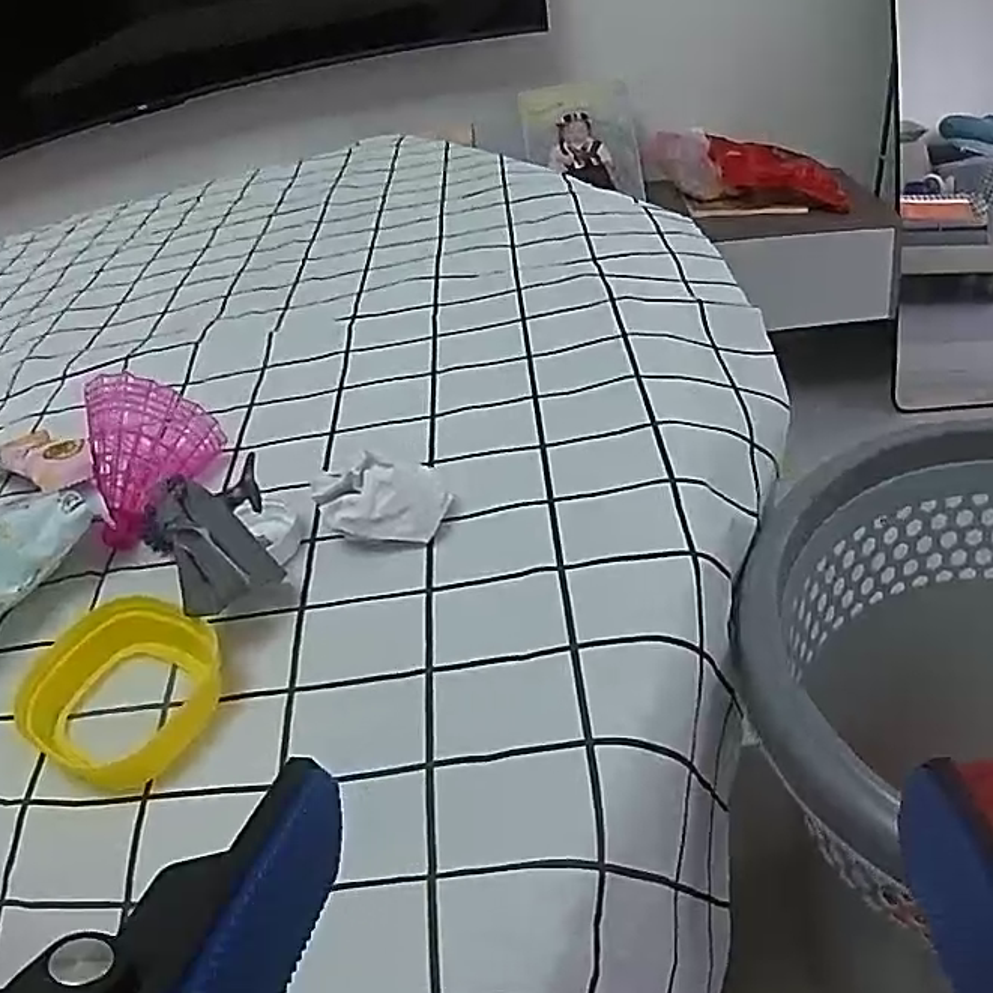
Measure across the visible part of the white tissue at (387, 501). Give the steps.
Physical size ≈ 5.1 cm
Edges: (316, 483), (446, 516)
Size in pixels = √((446 - 316)² + (516 - 483)²) = 134 px
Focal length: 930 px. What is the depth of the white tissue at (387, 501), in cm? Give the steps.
Depth = focal length × physical size / size in pixels = 930 × 5.1 / 134 = 35.4 cm
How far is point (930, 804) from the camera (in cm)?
10.5
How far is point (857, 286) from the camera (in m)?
1.557
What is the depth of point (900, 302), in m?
1.630
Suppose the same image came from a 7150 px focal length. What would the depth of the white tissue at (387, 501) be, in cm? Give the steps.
Depth = focal length × physical size / size in pixels = 7150 × 5.1 / 134 = 272.1 cm
